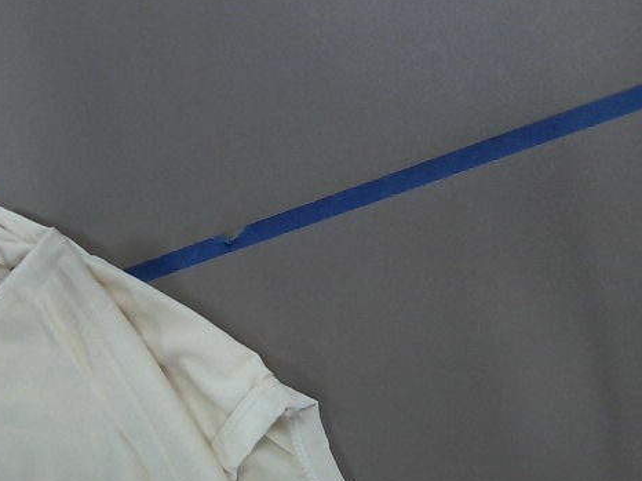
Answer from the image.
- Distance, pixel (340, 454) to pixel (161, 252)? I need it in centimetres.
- Measured point to point, pixel (340, 454) and pixel (161, 252) are 13.1 centimetres apart.
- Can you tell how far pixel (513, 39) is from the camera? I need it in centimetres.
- Pixel (513, 39) appears at a camera distance of 28.6 centimetres.
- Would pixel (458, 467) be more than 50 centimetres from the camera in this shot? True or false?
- false
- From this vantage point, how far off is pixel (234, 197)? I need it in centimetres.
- The camera depth at pixel (234, 197) is 31.1 centimetres.
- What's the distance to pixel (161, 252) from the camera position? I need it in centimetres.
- Along the camera's viewing axis, pixel (161, 252) is 31.8 centimetres out.
